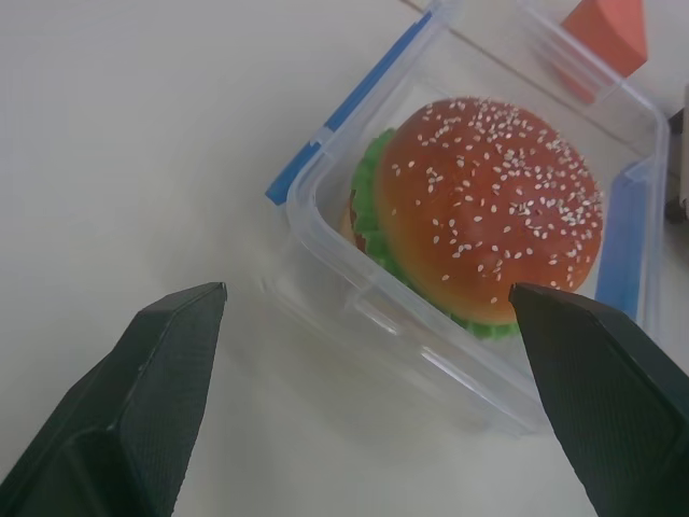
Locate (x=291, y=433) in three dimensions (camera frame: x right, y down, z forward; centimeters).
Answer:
(-1.7, 5.7, 13.9)

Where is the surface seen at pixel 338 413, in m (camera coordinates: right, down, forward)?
(-0.002, 0.053, 0.146)

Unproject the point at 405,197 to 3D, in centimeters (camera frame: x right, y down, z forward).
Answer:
(2.2, -2.2, 15.2)

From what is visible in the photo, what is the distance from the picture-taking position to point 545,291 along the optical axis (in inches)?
3.64

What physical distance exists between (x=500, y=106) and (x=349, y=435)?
138mm

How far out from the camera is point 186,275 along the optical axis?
0.145m

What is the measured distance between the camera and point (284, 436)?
0.137 meters

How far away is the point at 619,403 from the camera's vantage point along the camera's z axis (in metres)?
0.064

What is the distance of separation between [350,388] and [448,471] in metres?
0.047

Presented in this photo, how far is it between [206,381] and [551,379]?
7.0cm

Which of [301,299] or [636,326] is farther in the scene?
[301,299]

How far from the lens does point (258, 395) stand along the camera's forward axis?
0.139 m

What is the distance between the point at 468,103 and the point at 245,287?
0.112 m

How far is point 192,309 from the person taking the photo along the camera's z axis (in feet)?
0.263

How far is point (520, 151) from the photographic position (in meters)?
0.159

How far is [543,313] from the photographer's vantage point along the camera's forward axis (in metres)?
0.089

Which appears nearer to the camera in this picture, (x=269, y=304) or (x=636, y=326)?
(x=636, y=326)

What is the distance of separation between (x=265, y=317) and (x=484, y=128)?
10.7cm

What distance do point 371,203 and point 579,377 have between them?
0.341 ft

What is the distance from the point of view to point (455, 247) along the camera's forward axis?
14.4cm

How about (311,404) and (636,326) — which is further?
(311,404)
